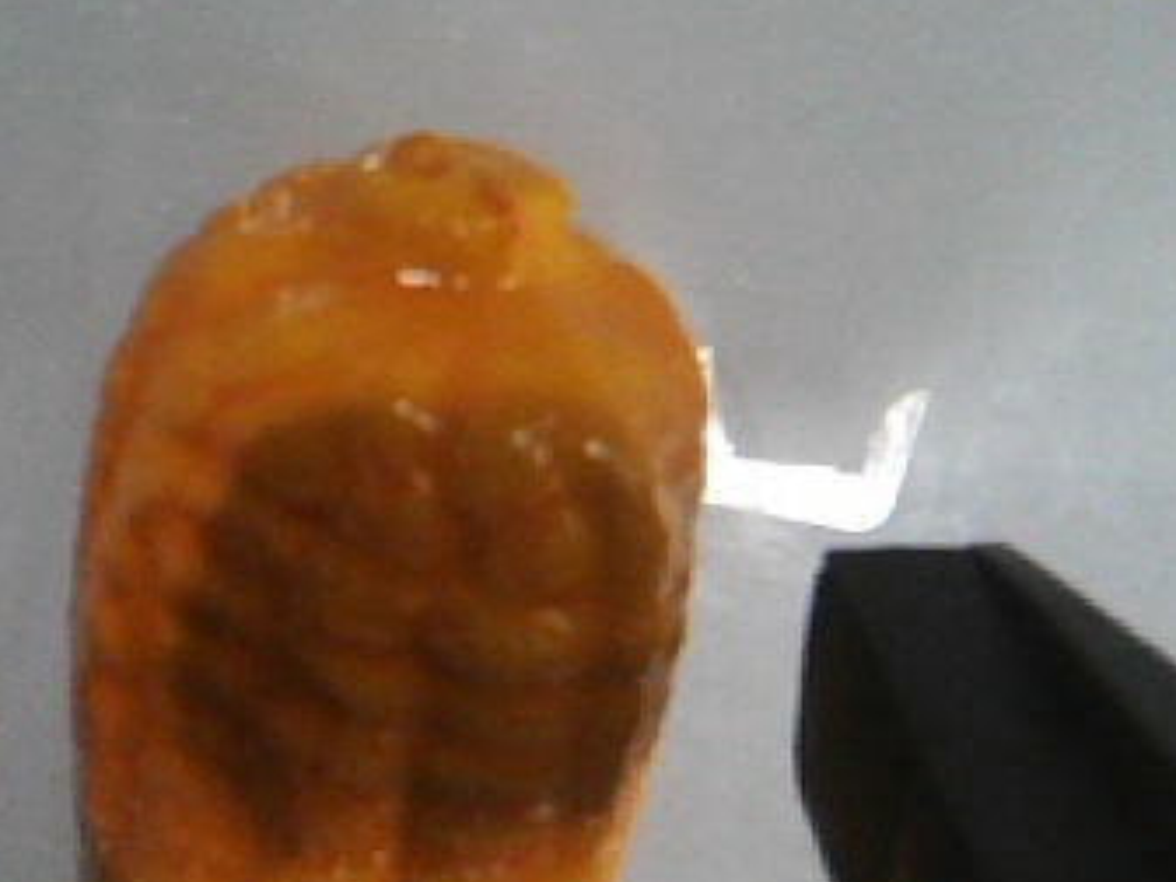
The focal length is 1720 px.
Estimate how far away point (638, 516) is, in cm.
10.6
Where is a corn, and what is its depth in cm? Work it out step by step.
Pixel: (393, 488)
Endpoints: (75, 618), (680, 622)
Apparent size = √((680 - 75)² + (622 - 618)²) = 605 px
True size ≈ 4.0 cm
Distance from the camera = focal length · true size / apparent size = 1720 · 4.0 / 605 = 11.4 cm
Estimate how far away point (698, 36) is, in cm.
13.4
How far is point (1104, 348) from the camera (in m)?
0.139
